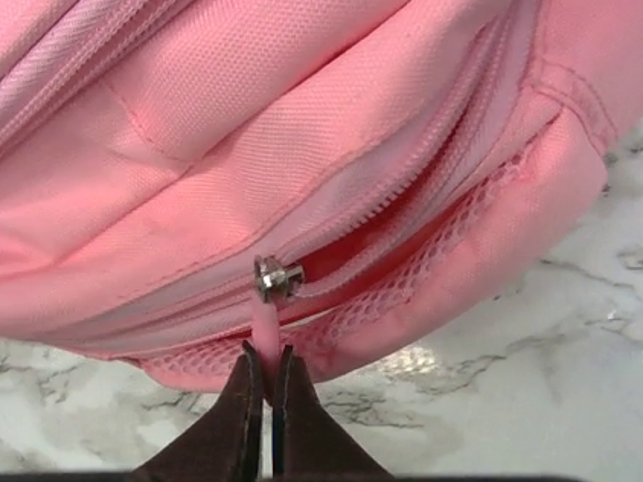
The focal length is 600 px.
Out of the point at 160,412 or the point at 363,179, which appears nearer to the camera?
the point at 363,179

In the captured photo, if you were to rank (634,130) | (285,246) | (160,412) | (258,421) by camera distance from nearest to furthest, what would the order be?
(258,421) → (285,246) → (634,130) → (160,412)

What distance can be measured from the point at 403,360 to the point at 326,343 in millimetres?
84

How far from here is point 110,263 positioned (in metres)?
0.14

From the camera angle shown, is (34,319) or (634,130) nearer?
(34,319)

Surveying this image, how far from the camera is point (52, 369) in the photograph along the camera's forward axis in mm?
283

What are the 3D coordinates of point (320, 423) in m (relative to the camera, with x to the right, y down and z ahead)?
(0.000, 0.030, 0.097)

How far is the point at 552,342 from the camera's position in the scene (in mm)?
209

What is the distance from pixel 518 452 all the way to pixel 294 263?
5.29 inches

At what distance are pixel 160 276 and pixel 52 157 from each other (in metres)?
0.04

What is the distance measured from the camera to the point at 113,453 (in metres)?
0.28

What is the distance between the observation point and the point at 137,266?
0.13m

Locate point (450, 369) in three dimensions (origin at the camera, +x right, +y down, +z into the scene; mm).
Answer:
(48, 48, 221)

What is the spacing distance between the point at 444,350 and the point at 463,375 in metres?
0.01

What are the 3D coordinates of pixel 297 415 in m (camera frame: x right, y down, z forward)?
(-0.004, 0.030, 0.101)

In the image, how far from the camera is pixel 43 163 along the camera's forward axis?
13.1 cm

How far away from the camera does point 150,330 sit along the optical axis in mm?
148

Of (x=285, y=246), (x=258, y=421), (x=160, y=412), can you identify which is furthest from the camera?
(x=160, y=412)

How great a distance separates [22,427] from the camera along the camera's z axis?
0.29 metres

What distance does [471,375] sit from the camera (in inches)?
8.61

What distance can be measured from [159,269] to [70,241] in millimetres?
24

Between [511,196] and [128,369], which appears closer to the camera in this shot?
[511,196]

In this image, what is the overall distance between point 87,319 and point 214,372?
3.7cm
